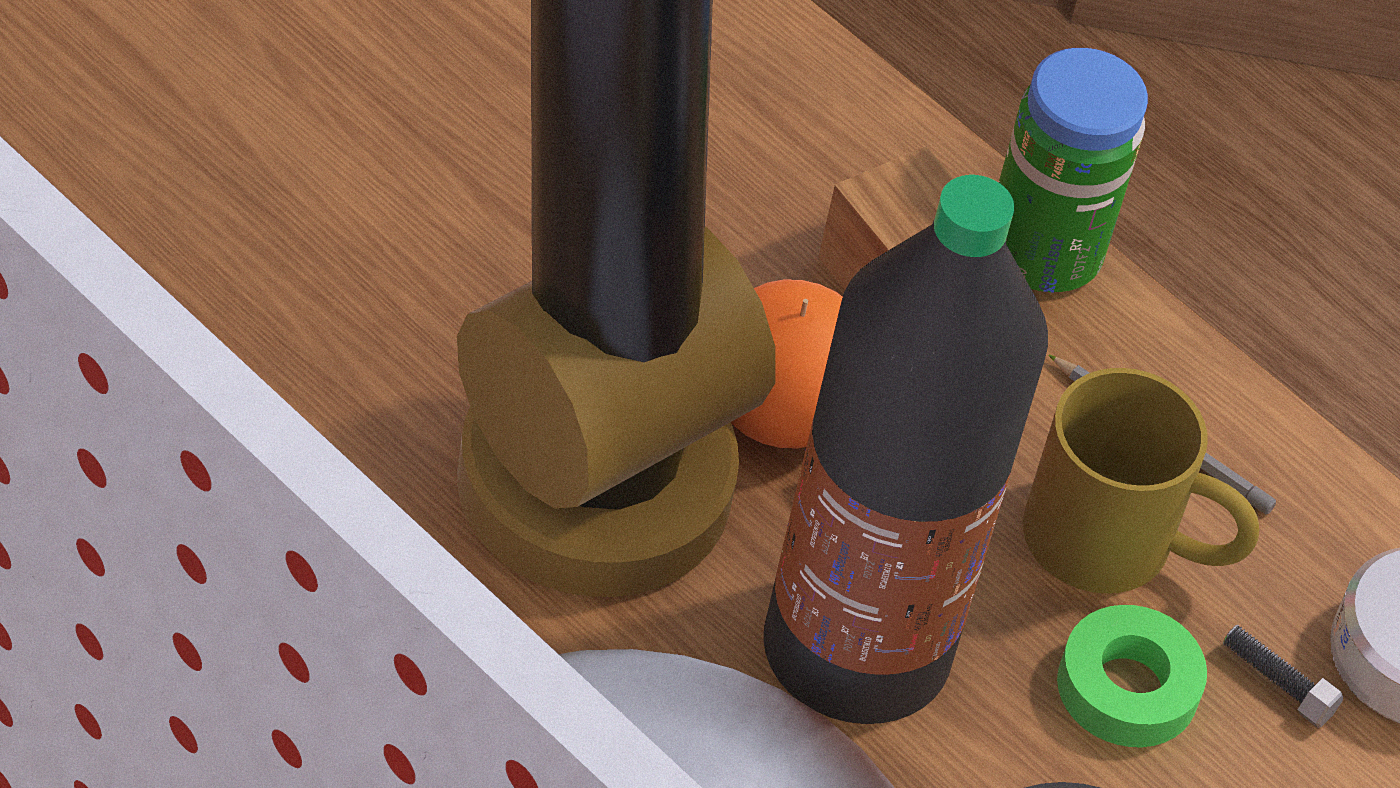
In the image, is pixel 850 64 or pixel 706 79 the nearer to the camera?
pixel 706 79

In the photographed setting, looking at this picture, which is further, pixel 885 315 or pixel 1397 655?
pixel 1397 655

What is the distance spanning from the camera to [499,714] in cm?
116.1

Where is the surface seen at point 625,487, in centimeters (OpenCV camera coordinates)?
(-3.4, 4.2, 186.8)

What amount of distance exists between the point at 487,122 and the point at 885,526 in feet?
1.346

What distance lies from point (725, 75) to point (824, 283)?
0.142 meters

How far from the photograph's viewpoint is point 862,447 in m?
1.723

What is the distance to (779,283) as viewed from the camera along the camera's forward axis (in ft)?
6.345

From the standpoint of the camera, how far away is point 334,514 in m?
1.181

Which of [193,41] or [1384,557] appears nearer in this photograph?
[1384,557]

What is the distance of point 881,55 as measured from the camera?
313.4cm

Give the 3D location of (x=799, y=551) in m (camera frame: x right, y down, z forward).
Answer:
(0.044, 0.069, 1.808)

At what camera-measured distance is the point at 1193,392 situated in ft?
6.600

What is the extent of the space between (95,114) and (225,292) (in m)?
0.128

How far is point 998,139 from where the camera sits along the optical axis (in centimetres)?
309.5

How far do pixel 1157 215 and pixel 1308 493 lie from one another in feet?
3.616

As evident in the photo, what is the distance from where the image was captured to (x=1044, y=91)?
6.415ft

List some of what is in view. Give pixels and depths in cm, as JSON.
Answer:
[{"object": "bottle", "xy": [906, 464], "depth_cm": 171.7}, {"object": "bolt", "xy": [1287, 678], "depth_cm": 189.5}]
